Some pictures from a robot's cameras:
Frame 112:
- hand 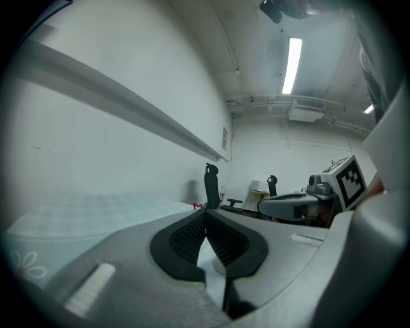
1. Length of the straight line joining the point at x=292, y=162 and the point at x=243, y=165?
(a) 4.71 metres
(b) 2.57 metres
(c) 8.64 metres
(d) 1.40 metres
(d)
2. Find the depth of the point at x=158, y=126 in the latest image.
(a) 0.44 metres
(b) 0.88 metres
(b)
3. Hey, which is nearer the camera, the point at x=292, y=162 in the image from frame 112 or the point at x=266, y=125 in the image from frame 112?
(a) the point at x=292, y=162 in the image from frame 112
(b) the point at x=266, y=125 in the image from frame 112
(a)
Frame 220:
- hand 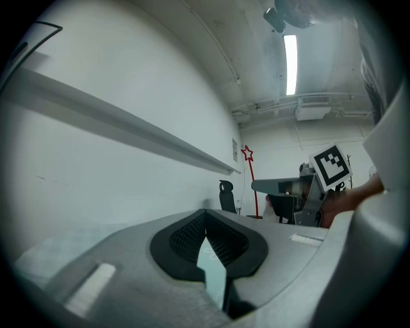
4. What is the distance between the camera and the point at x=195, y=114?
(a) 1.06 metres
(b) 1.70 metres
(a)
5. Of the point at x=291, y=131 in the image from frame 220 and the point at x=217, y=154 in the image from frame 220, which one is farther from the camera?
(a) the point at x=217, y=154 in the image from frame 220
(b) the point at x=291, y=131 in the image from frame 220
(b)
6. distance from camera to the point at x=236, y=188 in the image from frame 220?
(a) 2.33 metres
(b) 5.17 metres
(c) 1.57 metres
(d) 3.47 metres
(a)
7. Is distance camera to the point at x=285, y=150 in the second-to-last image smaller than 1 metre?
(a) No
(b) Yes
(a)
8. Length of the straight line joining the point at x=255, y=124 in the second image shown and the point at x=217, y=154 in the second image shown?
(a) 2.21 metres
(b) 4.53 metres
(a)
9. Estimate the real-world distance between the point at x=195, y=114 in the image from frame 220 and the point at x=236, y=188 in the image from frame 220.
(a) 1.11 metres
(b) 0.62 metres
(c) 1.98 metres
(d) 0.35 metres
(c)
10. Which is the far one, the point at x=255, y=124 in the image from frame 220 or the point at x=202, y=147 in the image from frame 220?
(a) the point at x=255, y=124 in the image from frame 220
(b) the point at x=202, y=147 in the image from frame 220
(a)
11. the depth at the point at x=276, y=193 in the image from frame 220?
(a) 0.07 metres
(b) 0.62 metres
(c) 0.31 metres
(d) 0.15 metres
(d)
